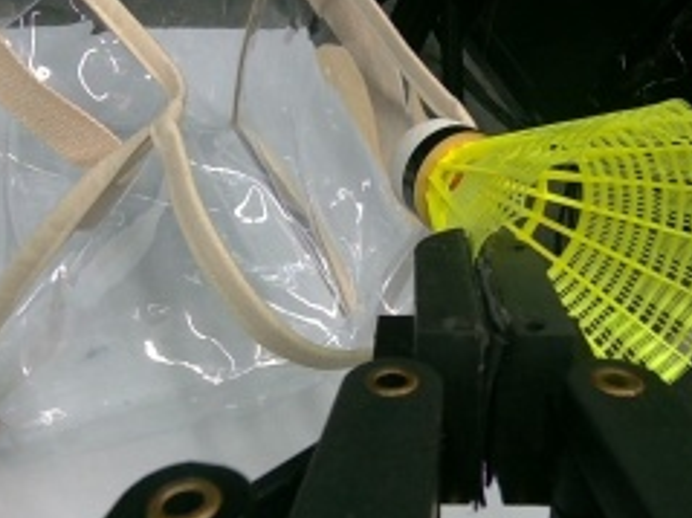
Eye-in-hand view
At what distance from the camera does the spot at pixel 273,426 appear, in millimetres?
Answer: The camera is 362 millimetres from the spot at pixel 273,426.
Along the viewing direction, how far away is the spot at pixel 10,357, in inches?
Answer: Around 13.6 inches.
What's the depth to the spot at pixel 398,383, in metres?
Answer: Its depth is about 0.074 metres.
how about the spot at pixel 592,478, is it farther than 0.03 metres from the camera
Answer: Yep
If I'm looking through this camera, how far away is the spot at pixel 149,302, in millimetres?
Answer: The depth is 382 millimetres.
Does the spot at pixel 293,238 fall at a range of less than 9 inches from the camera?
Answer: Nope
